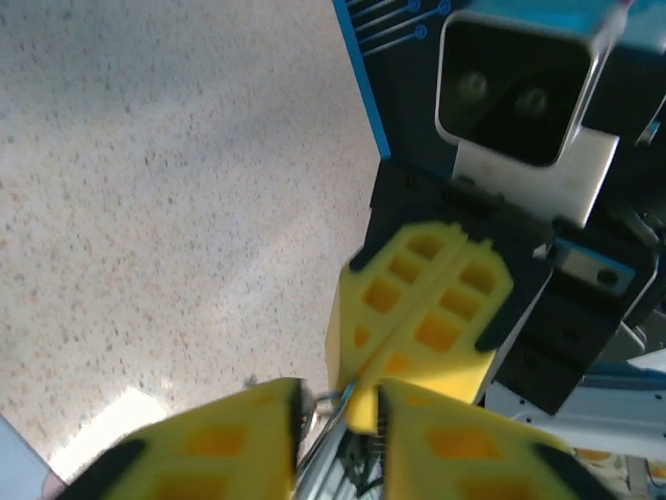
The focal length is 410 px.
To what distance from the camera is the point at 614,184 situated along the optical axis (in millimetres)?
173

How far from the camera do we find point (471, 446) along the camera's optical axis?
0.230 feet

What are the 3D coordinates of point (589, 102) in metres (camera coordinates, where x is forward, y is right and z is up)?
(0.112, 0.072, 0.041)

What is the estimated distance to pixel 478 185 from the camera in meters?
0.16

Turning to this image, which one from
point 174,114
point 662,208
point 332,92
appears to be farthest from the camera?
point 332,92

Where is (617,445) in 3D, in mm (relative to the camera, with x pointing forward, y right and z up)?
(369, 262, -180)

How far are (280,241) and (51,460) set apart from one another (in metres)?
0.24

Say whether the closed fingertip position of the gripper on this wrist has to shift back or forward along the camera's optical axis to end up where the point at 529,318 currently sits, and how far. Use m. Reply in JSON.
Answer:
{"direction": "forward", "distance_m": 0.057}

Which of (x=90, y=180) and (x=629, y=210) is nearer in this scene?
(x=629, y=210)

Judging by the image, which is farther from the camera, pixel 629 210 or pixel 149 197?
pixel 149 197

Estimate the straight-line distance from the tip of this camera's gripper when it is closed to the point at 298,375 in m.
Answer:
0.33

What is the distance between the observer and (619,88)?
10.6cm

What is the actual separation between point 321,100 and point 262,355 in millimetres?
314

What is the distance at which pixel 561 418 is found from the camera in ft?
1.29

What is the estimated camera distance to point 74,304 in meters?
0.24

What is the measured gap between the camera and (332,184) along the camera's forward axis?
1.642 ft

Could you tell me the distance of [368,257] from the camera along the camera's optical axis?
128 millimetres

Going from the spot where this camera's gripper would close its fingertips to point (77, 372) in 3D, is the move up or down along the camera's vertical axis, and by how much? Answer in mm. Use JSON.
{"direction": "down", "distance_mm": 37}

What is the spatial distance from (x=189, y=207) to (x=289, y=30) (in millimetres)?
265

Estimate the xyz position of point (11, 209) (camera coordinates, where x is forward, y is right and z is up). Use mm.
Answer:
(215, -172, 21)

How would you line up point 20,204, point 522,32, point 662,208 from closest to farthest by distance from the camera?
point 522,32 < point 662,208 < point 20,204

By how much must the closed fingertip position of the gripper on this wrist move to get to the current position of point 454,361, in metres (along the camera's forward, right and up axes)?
(0.012, 0.030, 0.005)

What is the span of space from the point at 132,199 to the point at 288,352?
0.20 meters

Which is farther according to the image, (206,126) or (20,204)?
(206,126)

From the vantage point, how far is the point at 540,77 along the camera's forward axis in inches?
4.25

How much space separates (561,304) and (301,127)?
1.211ft

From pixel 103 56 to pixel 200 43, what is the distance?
0.10m
